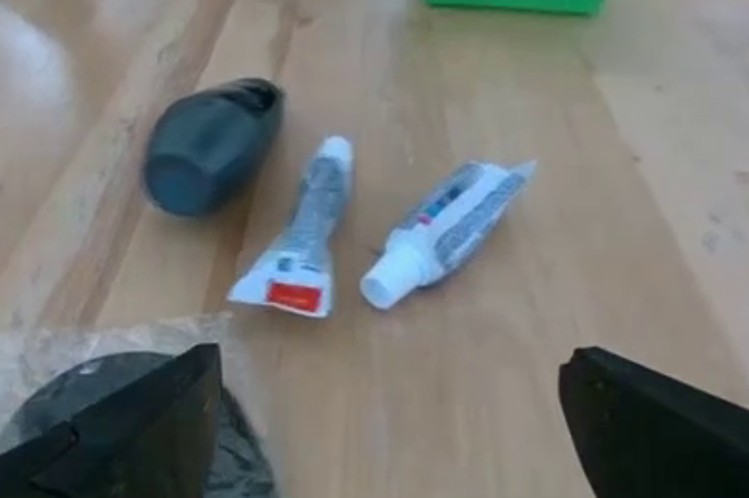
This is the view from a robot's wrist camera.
Suppose the tube at 437,236 was accidentally set down in the dark little bottle at 217,127's spot. To return it, should it go left or right in this view? Answer: Right
Would you disagree or agree with calling it a mistake to say the dark little bottle at 217,127 is right of the gripper from the camera's view? Answer: Agree
In top-left-origin pixel coordinates, is the y of the tube at 437,236 minus the y of the dark little bottle at 217,127 positive or negative? Answer: Positive
A scanner reads this picture one horizontal line at a time, beginning with the bottom line. Which of the tube at 437,236 or the dark little bottle at 217,127 does it reach first? Answer: The tube
